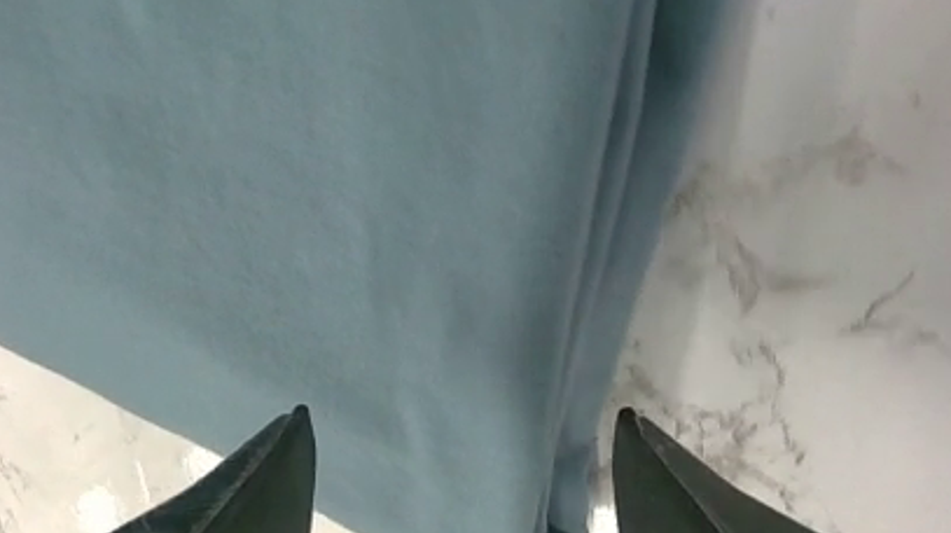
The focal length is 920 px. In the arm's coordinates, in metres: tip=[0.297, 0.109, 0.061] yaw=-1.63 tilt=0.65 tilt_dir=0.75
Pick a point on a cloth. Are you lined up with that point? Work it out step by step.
Cloth: at (213, 68)
Spot straight below the gripper: (529, 370)
Offset right in the image ≈ -0.069 m
Offset up in the image ≈ 0.050 m
Image right, in the arm's axes = (cos(yaw), sin(yaw)) = (cos(-1.63), sin(-1.63)) = (-0.059, -0.998)
Image up, in the arm's axes = (-sin(yaw), cos(yaw)) = (0.998, -0.059)
Move = offset right * image right + offset up * image up = -0.069 * (-0.059, -0.998) + 0.050 * (0.998, -0.059) = (0.054, 0.066) m
Target = tip + move = (0.297, 0.109) + (0.054, 0.066) = (0.351, 0.175) m
Distance to move = sqrt(0.054^2 + 0.066^2) = 0.085 m
Lined up (within 0.02 m)? 0.085 >= 0.02, so no
